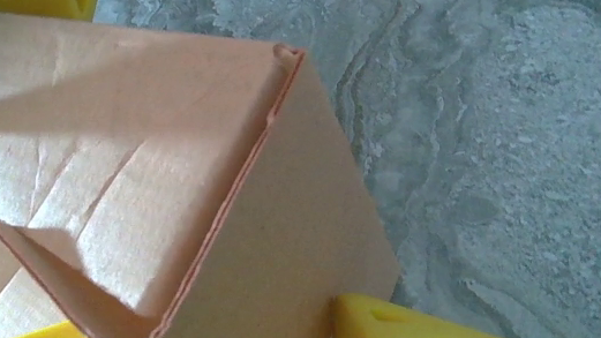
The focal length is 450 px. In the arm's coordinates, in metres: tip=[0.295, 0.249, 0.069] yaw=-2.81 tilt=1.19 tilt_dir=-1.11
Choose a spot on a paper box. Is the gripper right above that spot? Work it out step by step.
Paper box: pixel (168, 179)
Going straight down, the gripper lands at: (243, 318)
Offset right in the picture ≈ 0.004 m
Offset up in the picture ≈ 0.004 m
Picture right, in the arm's axes = (cos(yaw), sin(yaw)) = (cos(-2.81), sin(-2.81)) = (-0.946, -0.326)
Picture up, in the arm's axes = (-sin(yaw), cos(yaw)) = (0.326, -0.946)
Move = offset right · picture right + offset up · picture up = 0.004 · (-0.946, -0.326) + 0.004 · (0.326, -0.946) = (-0.002, -0.005) m
Target = tip + move = (0.295, 0.249) + (-0.002, -0.005) = (0.293, 0.244) m
Distance to move = √((-0.002)² + (-0.005)²) = 0.005 m
Lined up (within 0.02 m)? 0.005 < 0.02, so yes
